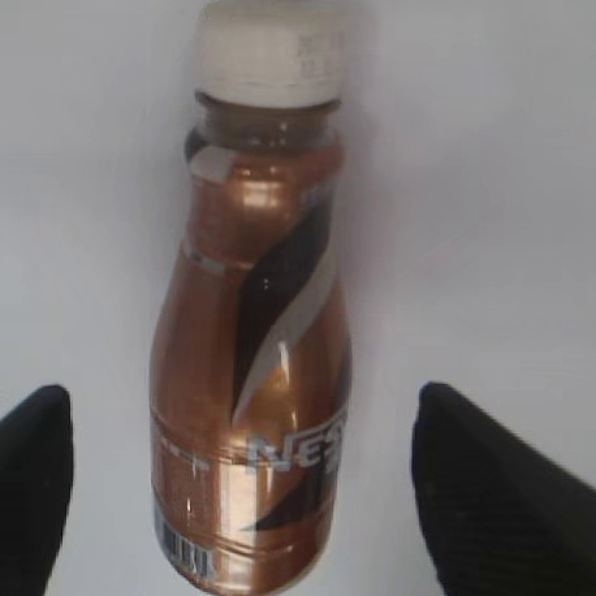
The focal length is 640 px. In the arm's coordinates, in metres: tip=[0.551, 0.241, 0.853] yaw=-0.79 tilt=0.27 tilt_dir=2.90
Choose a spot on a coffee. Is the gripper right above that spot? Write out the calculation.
Coffee: at (255, 349)
Spot straight below the gripper: (276, 326)
Offset right in the image ~ -0.004 m
Offset up in the image ~ -0.006 m
Image right, in the arm's axes = (cos(yaw), sin(yaw)) = (cos(-0.79), sin(-0.79)) = (0.704, -0.710)
Image up, in the arm's axes = (-sin(yaw), cos(yaw)) = (0.710, 0.704)
Move = offset right * image right + offset up * image up = -0.004 * (0.704, -0.710) + (-0.006) * (0.710, 0.704) = (-0.007, -0.001) m
Target = tip + move = (0.551, 0.241) + (-0.007, -0.001) = (0.544, 0.240) m
Length of the move = sqrt((-0.007)**2 + (-0.001)**2) = 0.007 m
Lined up (within 0.02 m)? 0.007 < 0.02, so yes
